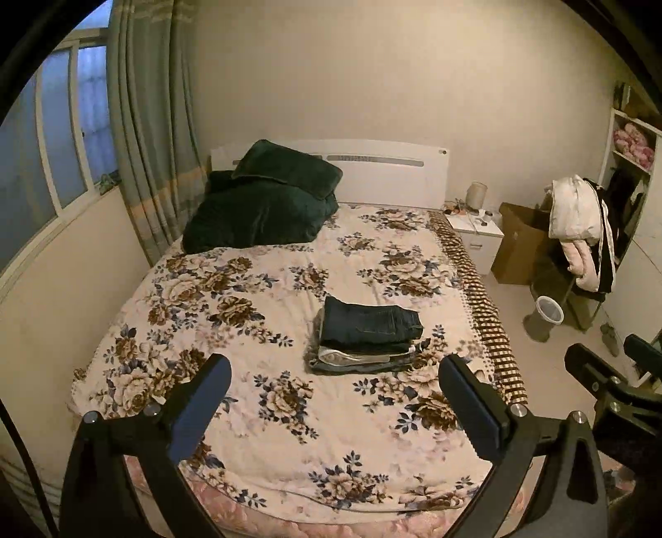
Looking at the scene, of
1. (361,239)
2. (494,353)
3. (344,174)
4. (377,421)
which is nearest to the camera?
(377,421)

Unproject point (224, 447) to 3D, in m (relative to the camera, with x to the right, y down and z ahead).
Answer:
(-0.317, 0.490, 0.581)

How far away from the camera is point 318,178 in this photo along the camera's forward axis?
153.1cm

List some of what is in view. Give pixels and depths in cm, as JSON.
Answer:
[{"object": "floral bedspread", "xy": [257, 298], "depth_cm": 105.2}, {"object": "nightstand", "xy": [476, 236], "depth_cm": 164.3}, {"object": "white headboard", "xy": [393, 174], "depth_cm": 171.0}, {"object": "cardboard box", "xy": [521, 244], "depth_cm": 158.6}, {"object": "bin", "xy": [548, 315], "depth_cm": 134.6}]

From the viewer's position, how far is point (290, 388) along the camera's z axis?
0.75 m

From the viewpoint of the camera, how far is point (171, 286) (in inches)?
42.79

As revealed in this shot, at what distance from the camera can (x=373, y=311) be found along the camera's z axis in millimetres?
821

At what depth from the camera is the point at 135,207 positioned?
1.14 meters

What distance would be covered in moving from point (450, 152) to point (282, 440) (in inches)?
78.98

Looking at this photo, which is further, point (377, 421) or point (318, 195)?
point (318, 195)

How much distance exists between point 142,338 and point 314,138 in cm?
164.8

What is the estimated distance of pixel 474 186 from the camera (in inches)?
67.47

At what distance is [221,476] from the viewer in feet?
1.69

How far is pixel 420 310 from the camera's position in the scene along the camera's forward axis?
1.00m

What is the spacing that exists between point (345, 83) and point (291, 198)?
0.93 m

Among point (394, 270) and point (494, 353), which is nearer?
point (494, 353)

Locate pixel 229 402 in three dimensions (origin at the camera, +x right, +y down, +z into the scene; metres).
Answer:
(-0.329, 0.384, 0.698)

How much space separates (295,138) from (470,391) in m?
1.92
